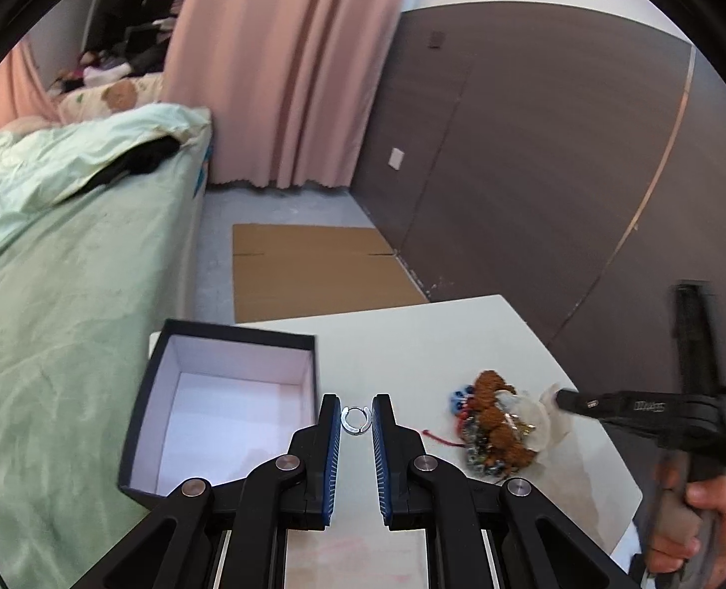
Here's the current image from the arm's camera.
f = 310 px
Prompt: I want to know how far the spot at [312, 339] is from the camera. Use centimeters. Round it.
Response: Approximately 19 centimeters

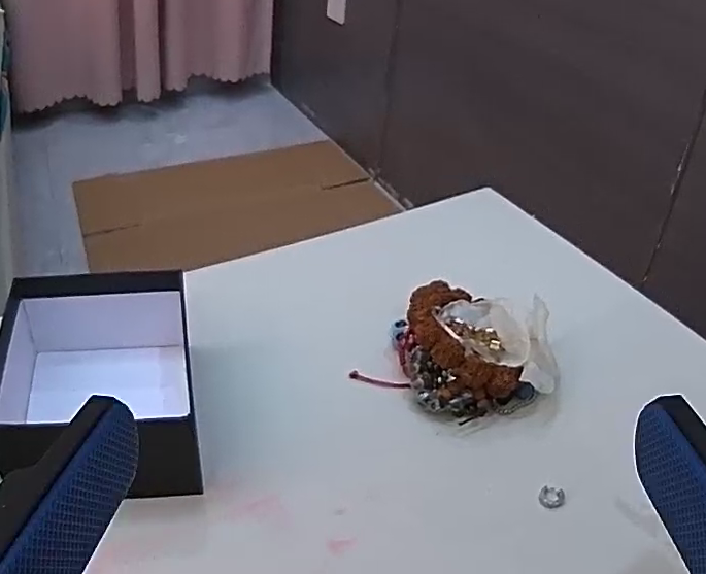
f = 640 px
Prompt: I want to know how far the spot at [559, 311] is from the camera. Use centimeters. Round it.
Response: Approximately 43 centimeters

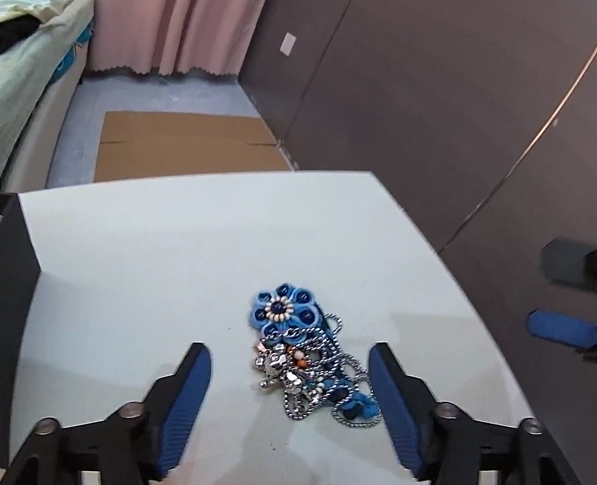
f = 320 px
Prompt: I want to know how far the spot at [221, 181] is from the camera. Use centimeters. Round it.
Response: Approximately 24 centimeters

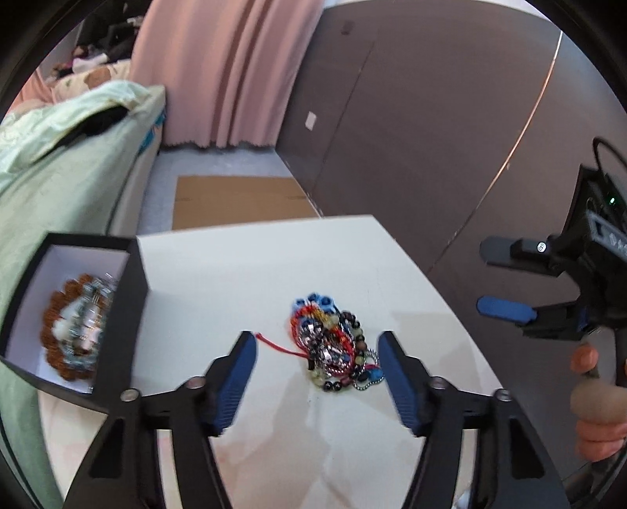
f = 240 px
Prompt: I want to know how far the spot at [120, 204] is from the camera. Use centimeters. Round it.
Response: Approximately 44 centimeters

